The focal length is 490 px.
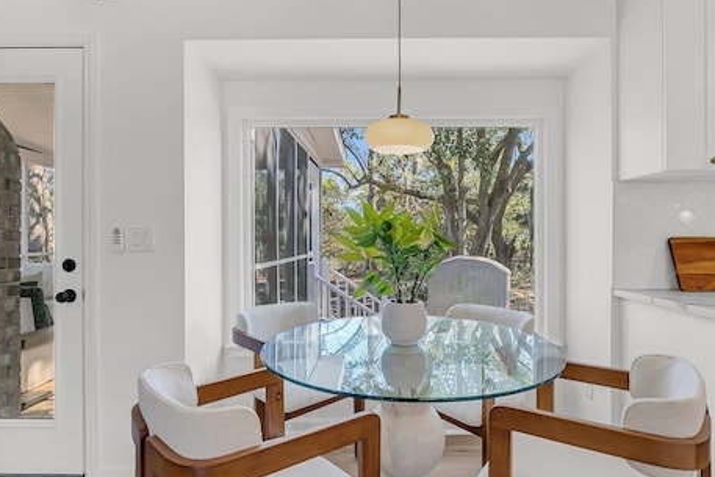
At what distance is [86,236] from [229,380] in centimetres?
123

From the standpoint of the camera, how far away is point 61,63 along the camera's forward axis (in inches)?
95.8

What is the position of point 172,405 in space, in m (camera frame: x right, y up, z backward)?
(-0.42, -0.38, -1.14)

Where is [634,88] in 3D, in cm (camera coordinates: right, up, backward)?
(124, 67, -216)

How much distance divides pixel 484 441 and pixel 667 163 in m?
1.38

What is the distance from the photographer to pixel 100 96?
240 centimetres

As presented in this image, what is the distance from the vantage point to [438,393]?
1.30m

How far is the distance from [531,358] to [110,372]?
6.36 ft

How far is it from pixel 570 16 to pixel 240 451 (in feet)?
7.53

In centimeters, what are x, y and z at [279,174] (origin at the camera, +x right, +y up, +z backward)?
(-48, 40, -309)

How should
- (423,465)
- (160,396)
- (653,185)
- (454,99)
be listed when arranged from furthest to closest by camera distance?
(454,99), (653,185), (423,465), (160,396)

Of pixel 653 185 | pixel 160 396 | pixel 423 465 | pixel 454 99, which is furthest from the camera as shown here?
pixel 454 99

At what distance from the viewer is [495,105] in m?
2.83

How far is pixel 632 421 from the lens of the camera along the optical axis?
1.20 m

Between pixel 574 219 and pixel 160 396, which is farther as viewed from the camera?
pixel 574 219

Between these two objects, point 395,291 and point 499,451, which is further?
point 395,291

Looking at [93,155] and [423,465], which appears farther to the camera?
[93,155]

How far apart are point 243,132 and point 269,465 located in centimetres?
216

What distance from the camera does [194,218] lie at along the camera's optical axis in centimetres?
251

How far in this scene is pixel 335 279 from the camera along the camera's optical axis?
3.11 meters

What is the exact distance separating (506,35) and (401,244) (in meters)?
1.26

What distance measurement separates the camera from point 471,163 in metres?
2.96

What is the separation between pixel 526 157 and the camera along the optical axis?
290 centimetres
